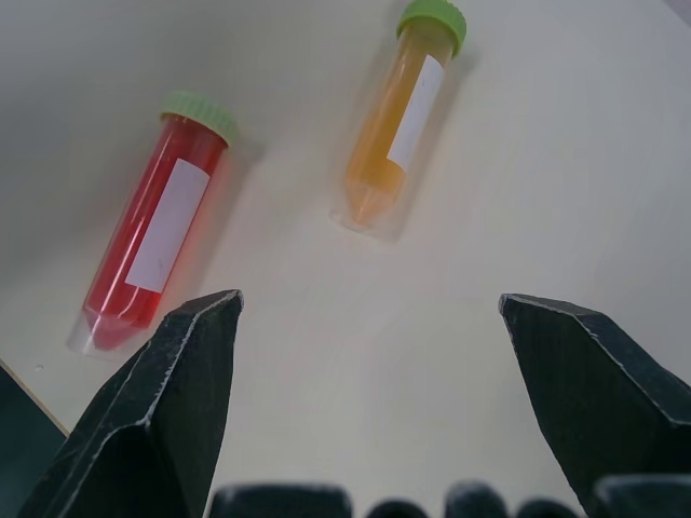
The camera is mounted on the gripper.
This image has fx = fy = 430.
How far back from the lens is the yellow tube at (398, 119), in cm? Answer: 21.5 cm
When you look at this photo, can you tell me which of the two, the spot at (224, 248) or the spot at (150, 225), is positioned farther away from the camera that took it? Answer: the spot at (224, 248)
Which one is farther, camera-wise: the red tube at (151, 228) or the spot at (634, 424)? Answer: the red tube at (151, 228)
